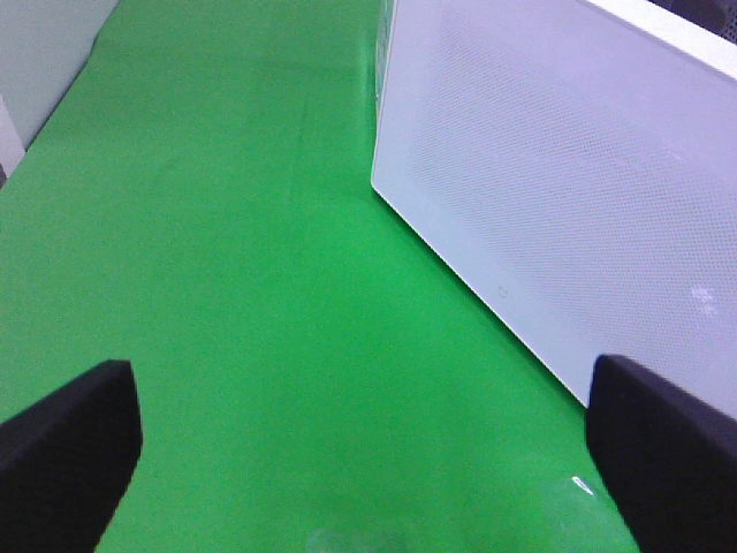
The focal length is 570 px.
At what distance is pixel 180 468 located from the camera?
1.178ft

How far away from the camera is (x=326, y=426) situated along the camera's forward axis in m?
0.39

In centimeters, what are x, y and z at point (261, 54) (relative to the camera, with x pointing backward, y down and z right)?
(-71.8, -24.7, -13.1)

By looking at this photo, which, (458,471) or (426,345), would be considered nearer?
(458,471)

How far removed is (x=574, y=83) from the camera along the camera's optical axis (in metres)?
0.30

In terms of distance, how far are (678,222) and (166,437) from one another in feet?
1.07

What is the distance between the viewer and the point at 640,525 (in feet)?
0.34

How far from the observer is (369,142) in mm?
608

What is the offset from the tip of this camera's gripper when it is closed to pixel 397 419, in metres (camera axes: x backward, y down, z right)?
(-0.271, 0.084, 0.022)

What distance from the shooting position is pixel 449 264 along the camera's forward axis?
1.533ft

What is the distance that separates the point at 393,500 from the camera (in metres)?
0.35

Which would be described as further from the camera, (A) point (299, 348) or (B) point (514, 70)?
(A) point (299, 348)

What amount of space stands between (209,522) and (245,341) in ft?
0.42

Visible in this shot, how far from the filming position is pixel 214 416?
384 mm

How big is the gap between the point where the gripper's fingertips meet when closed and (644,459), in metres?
0.05

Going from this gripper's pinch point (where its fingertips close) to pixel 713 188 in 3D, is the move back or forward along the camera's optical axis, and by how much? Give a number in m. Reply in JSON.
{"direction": "forward", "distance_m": 0.133}

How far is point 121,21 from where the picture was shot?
2.467 feet

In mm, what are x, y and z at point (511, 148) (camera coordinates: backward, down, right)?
(-359, -65, 92)

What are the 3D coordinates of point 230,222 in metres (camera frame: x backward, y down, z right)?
(-0.511, -0.026, -0.122)

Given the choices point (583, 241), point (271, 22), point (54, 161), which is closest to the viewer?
point (583, 241)

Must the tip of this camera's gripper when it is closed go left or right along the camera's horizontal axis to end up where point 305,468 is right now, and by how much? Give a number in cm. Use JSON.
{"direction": "left", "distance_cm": 3.9}

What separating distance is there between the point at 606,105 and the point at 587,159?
3.1 cm

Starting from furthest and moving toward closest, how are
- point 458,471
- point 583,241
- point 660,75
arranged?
point 458,471, point 583,241, point 660,75

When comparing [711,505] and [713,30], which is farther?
[713,30]

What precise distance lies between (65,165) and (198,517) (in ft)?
1.22

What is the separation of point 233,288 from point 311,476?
167mm

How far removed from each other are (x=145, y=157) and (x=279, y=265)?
0.20 meters
